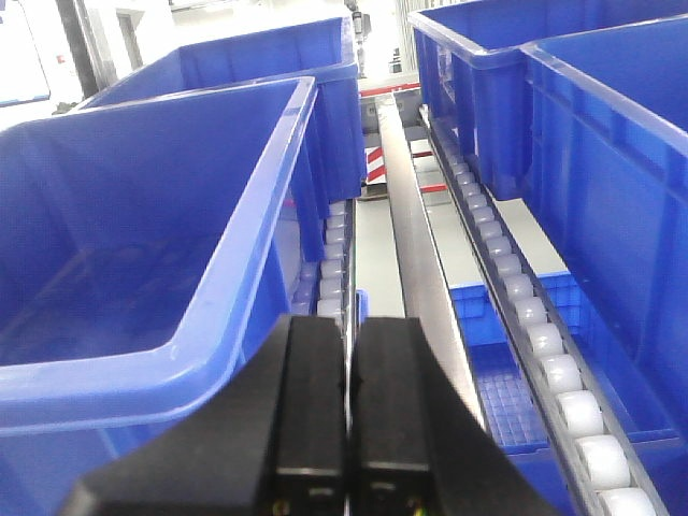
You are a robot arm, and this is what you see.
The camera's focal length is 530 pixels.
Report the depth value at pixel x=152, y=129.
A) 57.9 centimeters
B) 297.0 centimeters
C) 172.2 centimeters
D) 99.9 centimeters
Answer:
A
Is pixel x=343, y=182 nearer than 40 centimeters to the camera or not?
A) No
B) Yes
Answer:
A
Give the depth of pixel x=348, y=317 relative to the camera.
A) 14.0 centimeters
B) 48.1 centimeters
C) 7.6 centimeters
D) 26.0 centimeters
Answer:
B
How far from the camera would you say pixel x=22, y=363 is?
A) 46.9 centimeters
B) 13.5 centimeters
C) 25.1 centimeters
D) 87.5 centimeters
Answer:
A
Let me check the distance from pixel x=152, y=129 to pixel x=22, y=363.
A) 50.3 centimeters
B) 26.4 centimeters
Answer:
B
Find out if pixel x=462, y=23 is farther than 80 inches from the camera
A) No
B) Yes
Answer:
A
